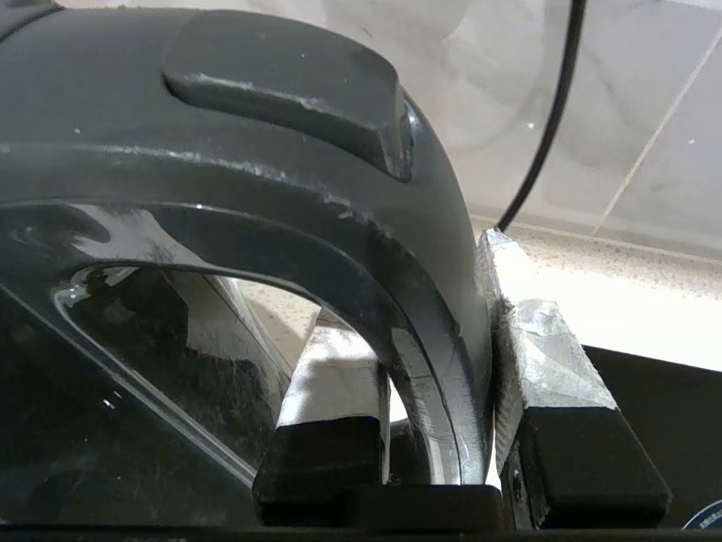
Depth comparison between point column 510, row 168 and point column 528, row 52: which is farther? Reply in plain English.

Point column 510, row 168, it's more distant.

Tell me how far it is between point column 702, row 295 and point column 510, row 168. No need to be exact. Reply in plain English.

Somewhere around 19 centimeters.

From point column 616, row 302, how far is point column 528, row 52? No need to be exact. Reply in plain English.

Approximately 22 centimeters.

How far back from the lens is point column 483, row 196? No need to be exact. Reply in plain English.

Around 35 centimeters.

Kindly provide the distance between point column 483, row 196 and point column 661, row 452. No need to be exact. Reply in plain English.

It comes to 21 centimeters.

